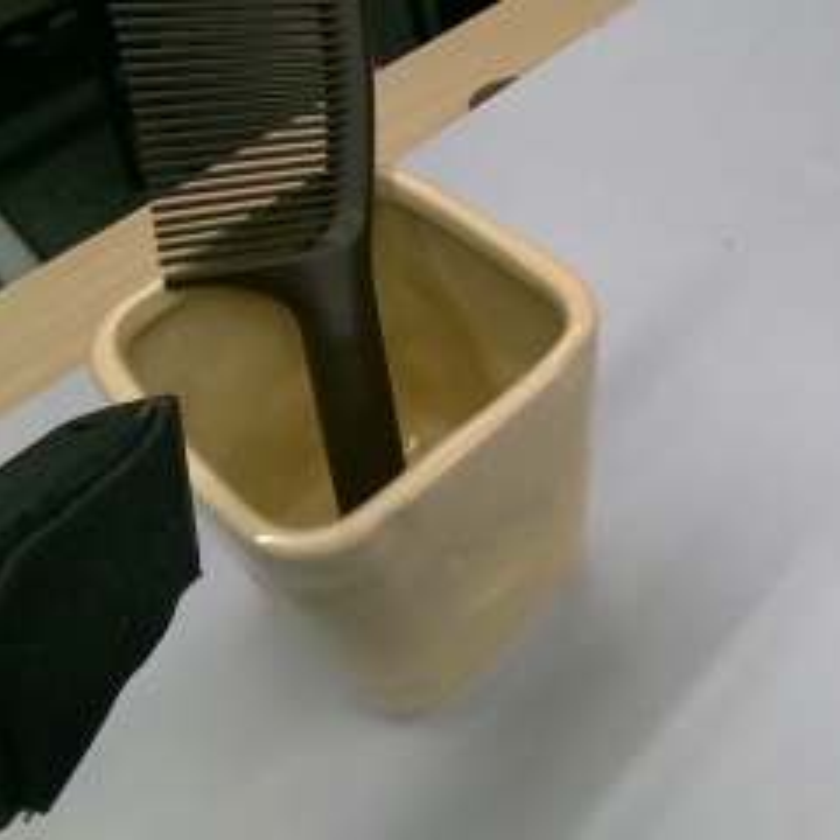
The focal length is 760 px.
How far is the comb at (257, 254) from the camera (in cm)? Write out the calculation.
Real span ≈ 4.3 cm
Opposite edges: (161, 262), (367, 246)
Span in pixels = sqrt((367 - 161)^2 + (262 - 246)^2) = 207 px
Depth = focal length * real span / span in pixels = 760 * 4.3 / 207 = 15.8 cm
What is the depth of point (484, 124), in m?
0.361
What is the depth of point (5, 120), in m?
1.528
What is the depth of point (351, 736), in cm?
20.5
